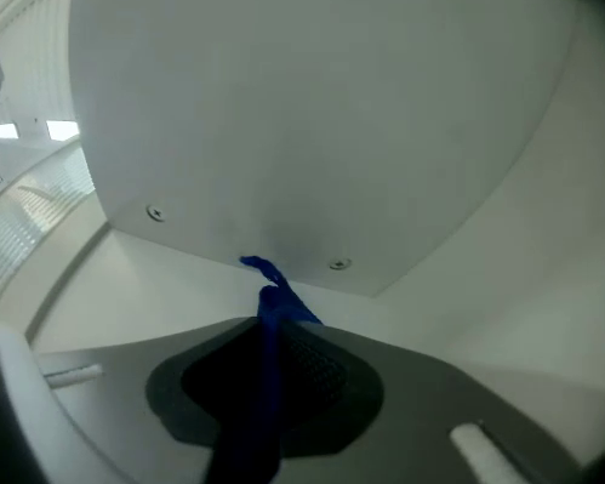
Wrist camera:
The camera's distance to the spot at 397,233 is greater than its distance to the spot at 318,67 by 2.0 inches.
The straight-line distance between the spot at 397,233 and the spot at 315,252 is 1.9 inches.
Measured from the camera, the spot at 161,151 is 2.7 inches away.
The depth of the spot at 336,183 is 3.2 inches.
The spot at 315,252 is at a depth of 4.5 inches.
The depth at the spot at 401,229 is 3.9 inches.
Relative to the camera, the spot at 206,232 sits at a depth of 4.1 inches.
